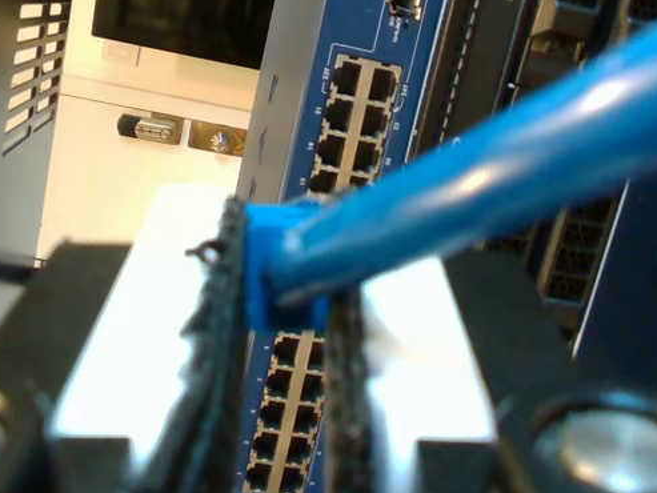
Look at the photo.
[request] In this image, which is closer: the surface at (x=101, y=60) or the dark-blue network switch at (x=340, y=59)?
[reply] the dark-blue network switch at (x=340, y=59)
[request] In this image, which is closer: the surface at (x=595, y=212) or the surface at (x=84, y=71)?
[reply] the surface at (x=595, y=212)
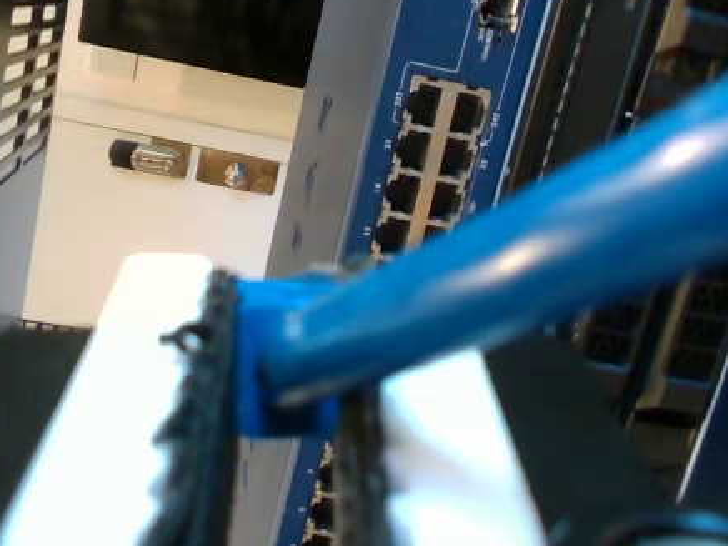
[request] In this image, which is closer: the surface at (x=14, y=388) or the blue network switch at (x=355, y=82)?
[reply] the surface at (x=14, y=388)
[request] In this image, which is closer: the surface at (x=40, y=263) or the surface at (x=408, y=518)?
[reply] the surface at (x=408, y=518)
